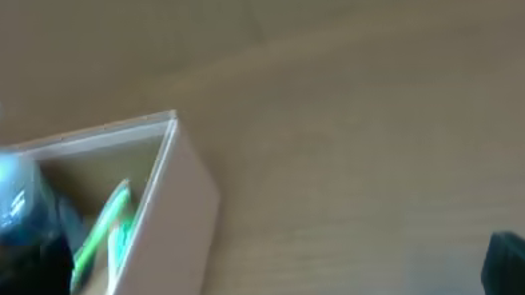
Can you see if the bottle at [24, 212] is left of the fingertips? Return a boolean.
true
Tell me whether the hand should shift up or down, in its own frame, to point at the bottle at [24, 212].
down
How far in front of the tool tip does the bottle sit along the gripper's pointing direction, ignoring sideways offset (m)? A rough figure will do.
0.20 m
